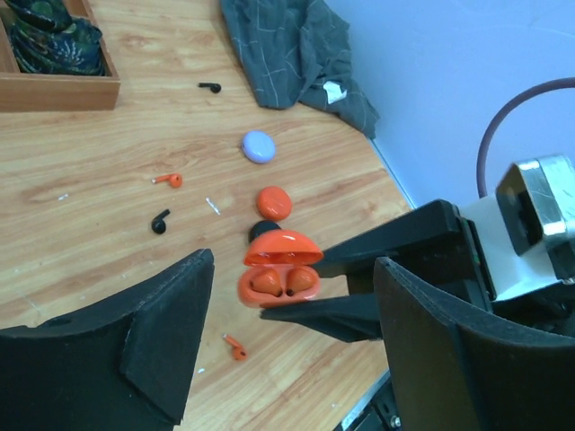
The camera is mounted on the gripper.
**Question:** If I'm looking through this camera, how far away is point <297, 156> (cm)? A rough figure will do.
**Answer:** Maybe 56 cm.

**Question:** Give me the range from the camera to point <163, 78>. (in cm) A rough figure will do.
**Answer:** About 48 cm.

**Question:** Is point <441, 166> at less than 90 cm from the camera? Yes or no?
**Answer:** Yes

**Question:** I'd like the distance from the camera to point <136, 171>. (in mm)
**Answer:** The depth is 397 mm.

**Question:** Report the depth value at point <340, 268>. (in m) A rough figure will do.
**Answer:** It's about 0.23 m away.

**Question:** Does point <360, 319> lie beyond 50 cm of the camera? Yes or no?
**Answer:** No

